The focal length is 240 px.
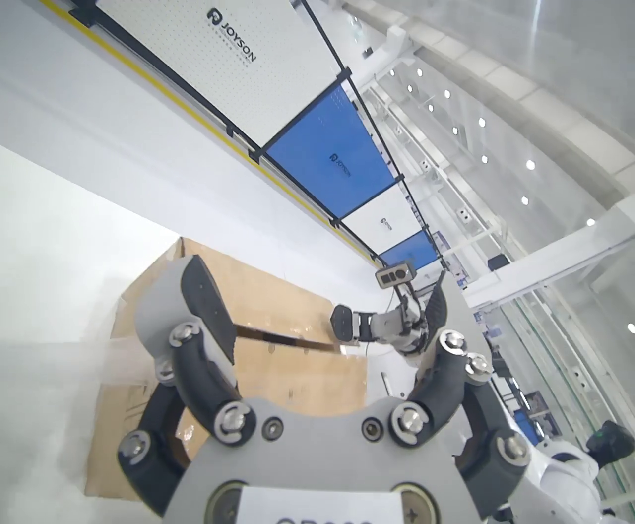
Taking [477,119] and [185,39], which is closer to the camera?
[185,39]

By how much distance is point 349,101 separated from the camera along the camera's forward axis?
2.20m

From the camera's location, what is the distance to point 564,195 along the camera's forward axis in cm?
700.3

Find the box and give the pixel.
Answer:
[278, 369]

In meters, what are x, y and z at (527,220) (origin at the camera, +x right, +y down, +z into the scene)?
(6.966, -1.445, 7.807)

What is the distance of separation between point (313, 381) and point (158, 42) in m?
2.41

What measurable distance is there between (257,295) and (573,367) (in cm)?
1103.2

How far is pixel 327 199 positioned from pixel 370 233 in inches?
46.53

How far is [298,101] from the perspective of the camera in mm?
2094

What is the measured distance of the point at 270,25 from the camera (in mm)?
1607

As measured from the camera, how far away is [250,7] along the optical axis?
1504 mm

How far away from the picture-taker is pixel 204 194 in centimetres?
156.3

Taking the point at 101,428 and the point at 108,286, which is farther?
the point at 108,286

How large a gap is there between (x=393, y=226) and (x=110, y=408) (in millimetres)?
4077

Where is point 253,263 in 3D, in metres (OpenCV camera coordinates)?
(-0.487, 0.006, 1.652)

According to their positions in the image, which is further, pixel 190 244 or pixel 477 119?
pixel 477 119

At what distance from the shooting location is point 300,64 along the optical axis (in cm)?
185.9

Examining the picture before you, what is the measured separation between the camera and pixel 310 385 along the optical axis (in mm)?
338
